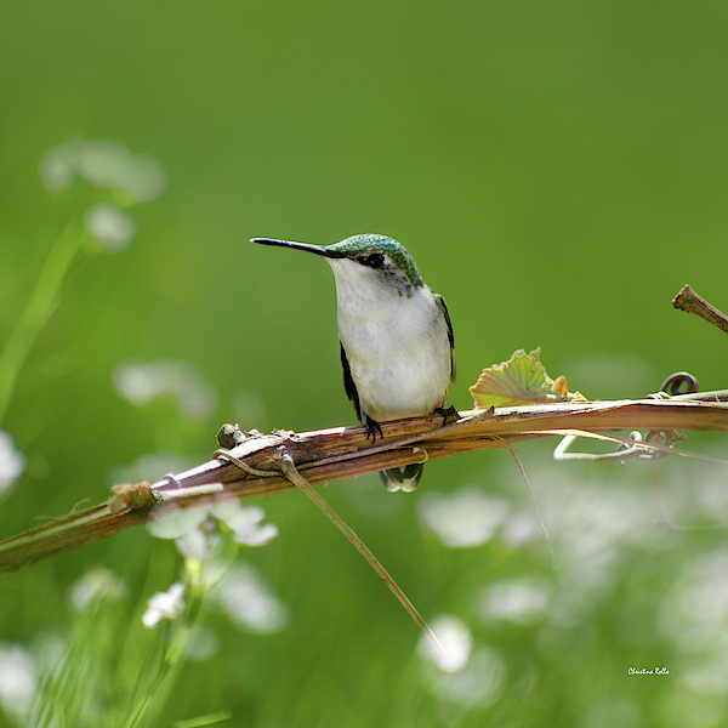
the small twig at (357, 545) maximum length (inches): 2.0
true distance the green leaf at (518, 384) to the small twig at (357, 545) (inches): 2.0
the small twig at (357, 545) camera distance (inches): 7.3
